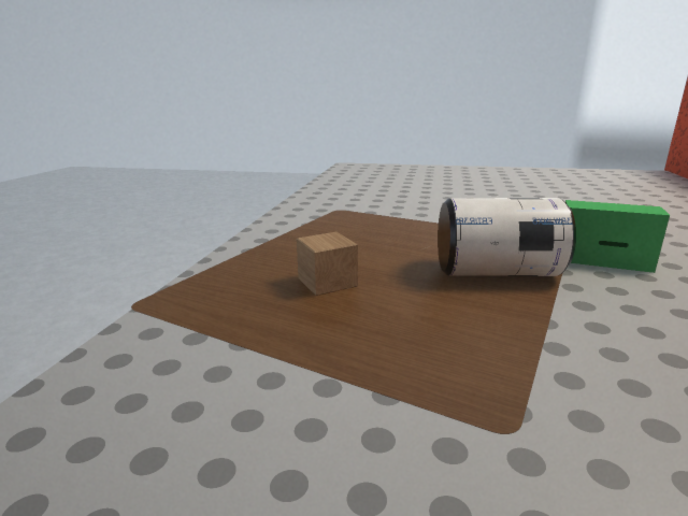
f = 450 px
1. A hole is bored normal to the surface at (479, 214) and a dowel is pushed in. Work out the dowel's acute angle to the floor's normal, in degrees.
38
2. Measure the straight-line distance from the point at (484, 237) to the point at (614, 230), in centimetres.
14.9
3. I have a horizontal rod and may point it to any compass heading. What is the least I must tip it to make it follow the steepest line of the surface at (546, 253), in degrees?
86
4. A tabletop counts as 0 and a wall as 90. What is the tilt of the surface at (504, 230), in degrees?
63
